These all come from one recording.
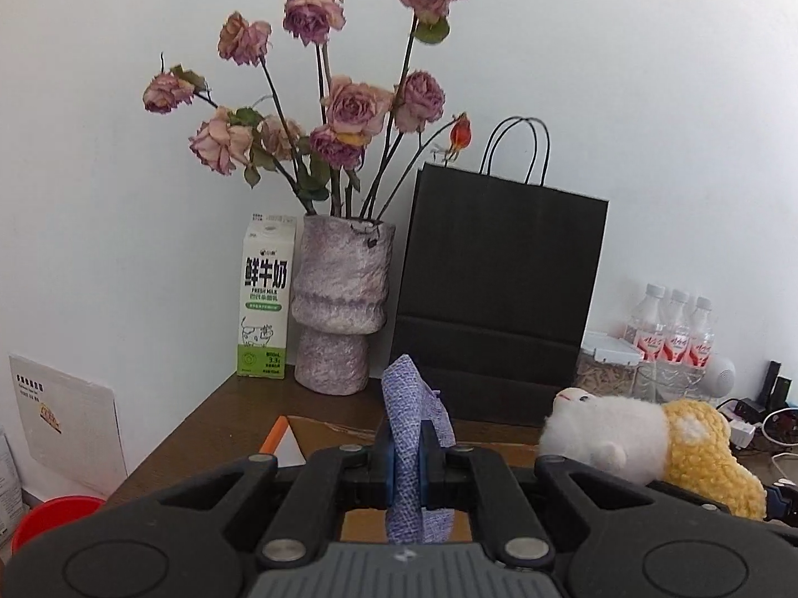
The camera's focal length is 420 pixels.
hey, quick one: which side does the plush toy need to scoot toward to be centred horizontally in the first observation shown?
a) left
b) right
a
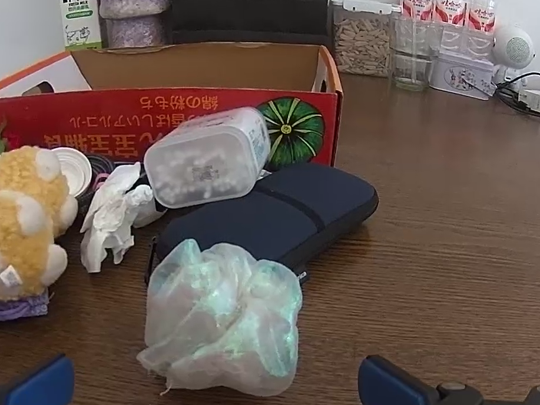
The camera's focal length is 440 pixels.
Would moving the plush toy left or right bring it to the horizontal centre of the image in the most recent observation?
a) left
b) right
b
